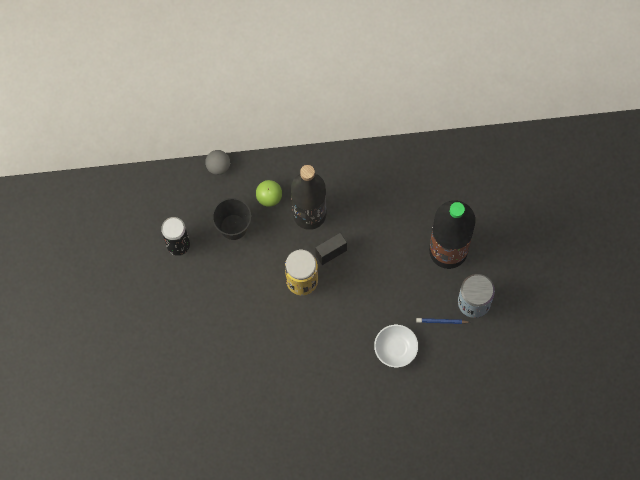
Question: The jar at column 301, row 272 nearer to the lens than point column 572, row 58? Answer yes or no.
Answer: yes

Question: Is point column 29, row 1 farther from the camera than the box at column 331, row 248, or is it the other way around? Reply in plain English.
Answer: That's point column 29, row 1.

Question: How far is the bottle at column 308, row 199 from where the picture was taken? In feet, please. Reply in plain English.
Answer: It's 12.7 feet away.

